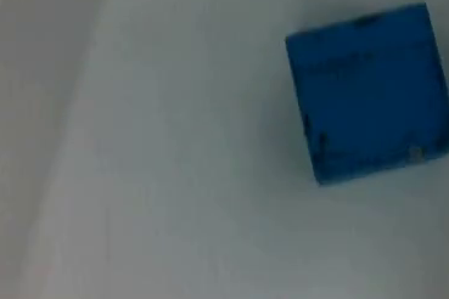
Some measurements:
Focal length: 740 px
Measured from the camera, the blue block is 250 millimetres away.
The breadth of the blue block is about 50 millimetres.
